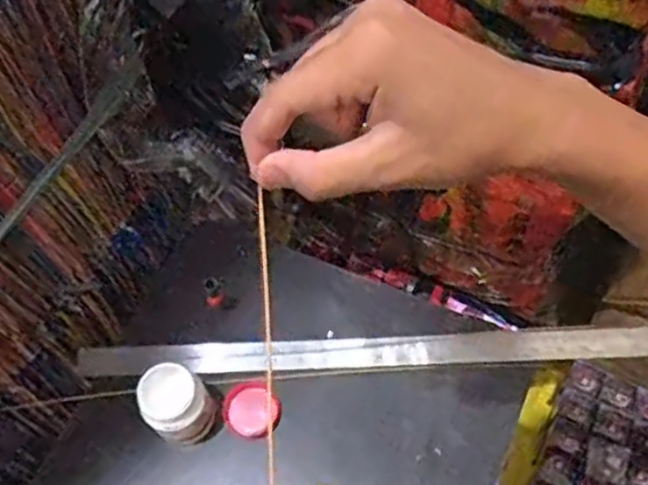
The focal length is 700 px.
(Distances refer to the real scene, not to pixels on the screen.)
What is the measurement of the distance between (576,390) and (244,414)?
79.7 cm

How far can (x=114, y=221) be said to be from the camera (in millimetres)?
809

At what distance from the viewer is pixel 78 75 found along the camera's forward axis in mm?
677

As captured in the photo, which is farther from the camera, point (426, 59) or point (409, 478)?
point (409, 478)

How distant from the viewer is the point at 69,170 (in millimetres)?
714

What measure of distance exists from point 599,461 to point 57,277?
0.89m

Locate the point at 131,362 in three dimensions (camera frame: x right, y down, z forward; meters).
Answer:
(-0.194, 0.121, 0.699)

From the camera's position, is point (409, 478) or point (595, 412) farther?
point (595, 412)

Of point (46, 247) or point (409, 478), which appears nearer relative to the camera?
point (409, 478)

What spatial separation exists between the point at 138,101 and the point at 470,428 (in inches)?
19.57

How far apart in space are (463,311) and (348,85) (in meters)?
0.87

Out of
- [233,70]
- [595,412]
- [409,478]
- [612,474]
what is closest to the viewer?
[409,478]

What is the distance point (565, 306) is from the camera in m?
1.04

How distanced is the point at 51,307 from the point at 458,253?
20.72 inches

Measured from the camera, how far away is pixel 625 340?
69.4cm

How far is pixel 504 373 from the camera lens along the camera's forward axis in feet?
2.24

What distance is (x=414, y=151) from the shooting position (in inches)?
11.48

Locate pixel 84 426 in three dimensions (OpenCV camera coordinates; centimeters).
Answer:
(-23.1, 17.8, 67.2)

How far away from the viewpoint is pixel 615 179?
31.3 cm

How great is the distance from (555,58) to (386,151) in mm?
366

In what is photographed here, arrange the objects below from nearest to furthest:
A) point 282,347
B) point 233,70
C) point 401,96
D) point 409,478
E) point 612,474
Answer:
point 401,96 → point 409,478 → point 282,347 → point 233,70 → point 612,474

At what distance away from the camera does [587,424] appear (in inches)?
49.43

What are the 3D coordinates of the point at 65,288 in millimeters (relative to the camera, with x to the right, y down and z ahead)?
(-285, 51, 766)
